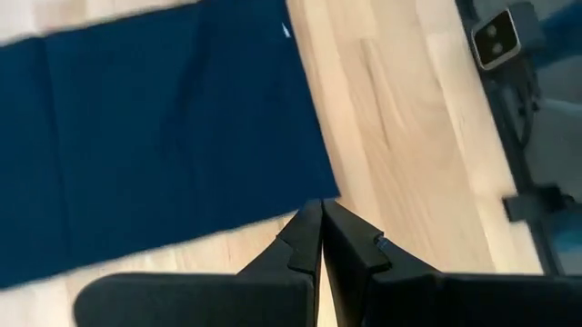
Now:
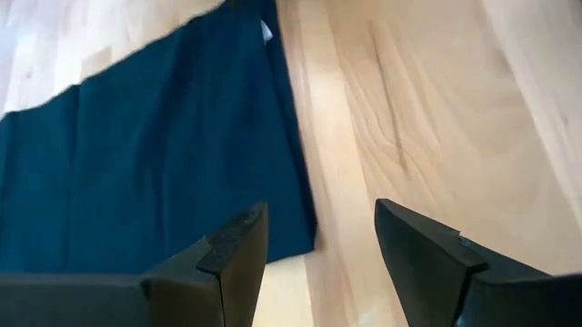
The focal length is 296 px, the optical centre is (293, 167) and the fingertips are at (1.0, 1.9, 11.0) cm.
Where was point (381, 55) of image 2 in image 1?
[371, 66]
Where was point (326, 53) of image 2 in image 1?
[332, 57]
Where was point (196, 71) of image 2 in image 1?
[217, 51]
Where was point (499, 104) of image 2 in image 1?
[435, 110]
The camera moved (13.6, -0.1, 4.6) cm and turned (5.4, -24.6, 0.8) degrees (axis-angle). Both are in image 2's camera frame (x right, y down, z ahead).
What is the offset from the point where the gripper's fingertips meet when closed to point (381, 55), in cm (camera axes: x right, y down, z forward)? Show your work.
Same point in image 1: (371, 66)
Lens distortion: small
With the camera's turn undone = (371, 66) rotated by (-5.4, 24.6, -0.8) degrees = (528, 74)
Shift in x = 528 - 381 = 147 px
Pixels from centre = 528 - 293 = 235 px
Depth = (focal length * move right - pixels from centre * move ahead) / shift = (296 * 13.6 - 235 * 4.6) / 147 = (4025.6 - 1081) / 147 = 2944.6 / 147 = 20.0 cm
Right of the camera = (x - centre x) * depth / focal length = (381 - 293) * 20.0 / 296 = 5.9 cm
Down from the camera = (y - centre y) * depth / focal length = (55 - 167) * 20.0 / 296 = -7.6 cm
Offset = (right, down, depth) - fingertips = (5.9, -7.6, 20.0) - (1.0, 1.9, 11.0) = (4.9, -9.5, 9.0) cm
If I closed now, would that point be between the fingertips? no
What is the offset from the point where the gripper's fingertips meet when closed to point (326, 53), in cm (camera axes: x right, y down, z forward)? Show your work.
Same point in image 1: (332, 57)
Lens distortion: small
With the camera's turn undone = (332, 57) rotated by (-5.4, 24.6, -0.8) degrees = (473, 71)
Shift in x = 473 - 326 = 147 px
Pixels from centre = 473 - 293 = 180 px
Depth = (focal length * move right - pixels from centre * move ahead) / shift = (296 * 13.6 - 180 * 4.6) / 147 = (4025.6 - 828) / 147 = 3197.6 / 147 = 21.8 cm
Right of the camera = (x - centre x) * depth / focal length = (326 - 293) * 21.8 / 296 = 2.4 cm
Down from the camera = (y - centre y) * depth / focal length = (53 - 167) * 21.8 / 296 = -8.4 cm
Offset = (right, down, depth) - fingertips = (2.4, -8.4, 21.8) - (1.0, 1.9, 11.0) = (1.4, -10.3, 10.8) cm
If I closed now, would that point be between the fingertips? no
